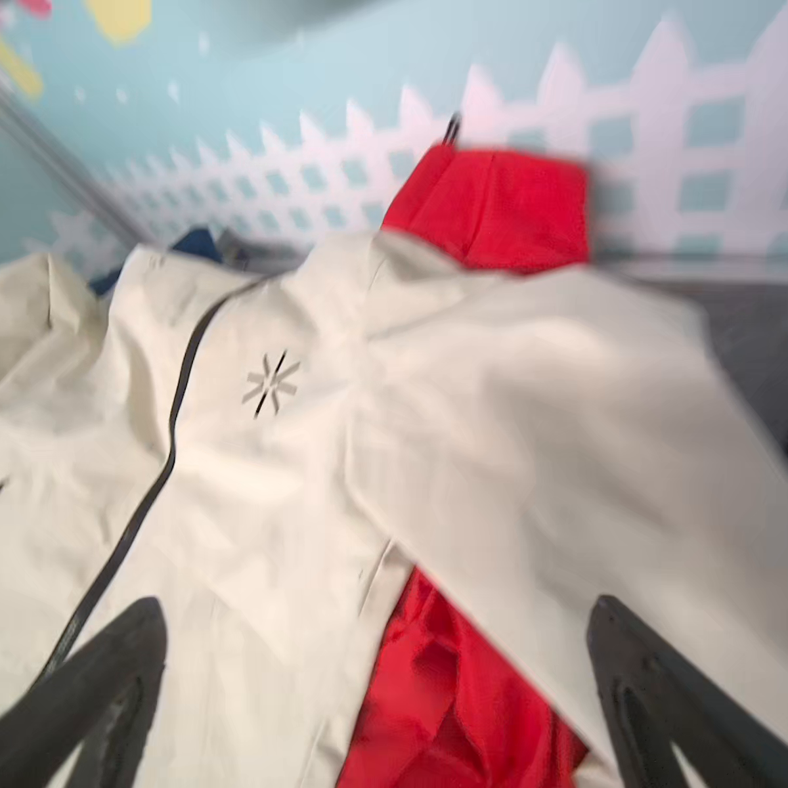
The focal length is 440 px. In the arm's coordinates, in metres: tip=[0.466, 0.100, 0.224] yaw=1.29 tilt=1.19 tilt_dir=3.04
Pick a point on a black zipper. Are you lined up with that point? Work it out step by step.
Black zipper: pixel (109, 567)
Going straight down, the gripper lands at: (506, 703)
Gap right in the image ≈ -0.308 m
Gap up in the image ≈ 0.096 m
Image right, in the arm's axes = (cos(yaw), sin(yaw)) = (cos(1.29), sin(1.29)) = (0.277, 0.961)
Image up, in the arm's axes = (-sin(yaw), cos(yaw)) = (-0.961, 0.277)
Move = gap right × image right + gap up × image up = -0.308 × (0.277, 0.961) + 0.096 × (-0.961, 0.277) = (-0.178, -0.269) m
Target = tip + move = (0.466, 0.100) + (-0.178, -0.269) = (0.288, -0.169) m
Distance to move = √((-0.178)² + (-0.269)²) = 0.323 m
Lined up (within 0.02 m)? 0.323 ≥ 0.02, so no
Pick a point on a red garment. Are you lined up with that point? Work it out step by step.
Red garment: pixel (456, 726)
Going straight down, the gripper lands at: (506, 703)
Gap right in the image ≈ -0.028 m
Gap up in the image ≈ -0.006 m
Image right, in the arm's axes = (cos(yaw), sin(yaw)) = (cos(1.29), sin(1.29)) = (0.277, 0.961)
Image up, in the arm's axes = (-sin(yaw), cos(yaw)) = (-0.961, 0.277)
Move = gap right × image right + gap up × image up = -0.028 × (0.277, 0.961) + (-0.006) × (-0.961, 0.277) = (-0.002, -0.029) m
Target = tip + move = (0.466, 0.100) + (-0.002, -0.029) = (0.464, 0.071) m
Distance to move = √((-0.002)² + (-0.029)²) = 0.029 m
Lined up (within 0.02 m)? 0.029 ≥ 0.02, so no
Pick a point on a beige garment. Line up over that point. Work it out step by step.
Beige garment: pixel (513, 431)
Going straight down, the gripper lands at: (506, 703)
Gap right in the image ≈ 0.029 m
Gap up in the image ≈ 0.095 m
Image right, in the arm's axes = (cos(yaw), sin(yaw)) = (cos(1.29), sin(1.29)) = (0.277, 0.961)
Image up, in the arm's axes = (-sin(yaw), cos(yaw)) = (-0.961, 0.277)
Move = gap right × image right + gap up × image up = 0.029 × (0.277, 0.961) + 0.095 × (-0.961, 0.277) = (-0.083, 0.054) m
Target = tip + move = (0.466, 0.100) + (-0.083, 0.054) = (0.383, 0.154) m
Distance to move = √((-0.083)² + 0.054²) = 0.099 m
Lined up before moving (within 0.02 m)? 0.099 ≥ 0.02, so no
